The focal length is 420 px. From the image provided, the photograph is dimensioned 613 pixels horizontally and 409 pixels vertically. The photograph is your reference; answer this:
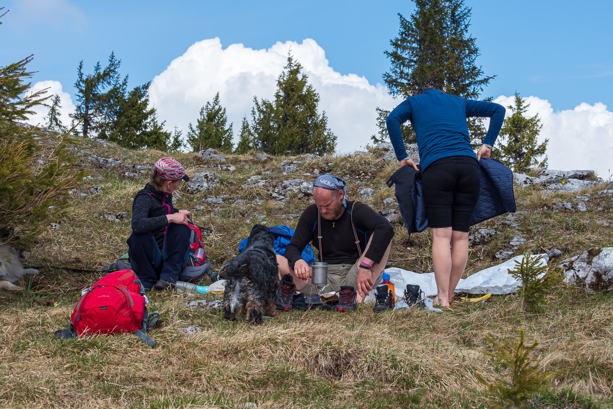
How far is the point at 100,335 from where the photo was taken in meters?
2.80

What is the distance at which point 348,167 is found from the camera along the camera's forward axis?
998 centimetres

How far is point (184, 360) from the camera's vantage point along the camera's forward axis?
8.23ft

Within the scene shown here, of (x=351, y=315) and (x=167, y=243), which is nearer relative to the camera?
(x=351, y=315)

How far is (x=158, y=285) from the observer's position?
4398 millimetres

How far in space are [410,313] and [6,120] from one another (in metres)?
4.37

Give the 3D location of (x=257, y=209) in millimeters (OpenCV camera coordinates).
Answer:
(-916, 99, 7902)

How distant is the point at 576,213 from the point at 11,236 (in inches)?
293

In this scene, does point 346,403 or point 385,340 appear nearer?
point 346,403

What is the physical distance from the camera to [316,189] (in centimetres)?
395

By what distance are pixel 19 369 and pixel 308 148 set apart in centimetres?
2172

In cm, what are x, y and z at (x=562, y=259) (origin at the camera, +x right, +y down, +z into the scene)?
(291, 63, 478)

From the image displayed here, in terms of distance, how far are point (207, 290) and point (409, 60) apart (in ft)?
65.0

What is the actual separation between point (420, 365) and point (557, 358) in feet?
2.56

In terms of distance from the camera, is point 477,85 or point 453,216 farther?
point 477,85

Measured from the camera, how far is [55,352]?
2605mm

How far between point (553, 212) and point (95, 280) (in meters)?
6.59

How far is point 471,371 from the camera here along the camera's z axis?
2.31 meters

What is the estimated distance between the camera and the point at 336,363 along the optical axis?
249cm

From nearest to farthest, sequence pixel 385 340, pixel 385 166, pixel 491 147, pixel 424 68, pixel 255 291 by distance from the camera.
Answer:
1. pixel 385 340
2. pixel 255 291
3. pixel 491 147
4. pixel 385 166
5. pixel 424 68

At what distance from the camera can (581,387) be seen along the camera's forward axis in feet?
6.91

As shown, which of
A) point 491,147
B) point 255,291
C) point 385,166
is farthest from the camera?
point 385,166

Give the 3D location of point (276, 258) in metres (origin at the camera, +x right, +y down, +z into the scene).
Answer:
(-0.29, 0.53, 4.08)
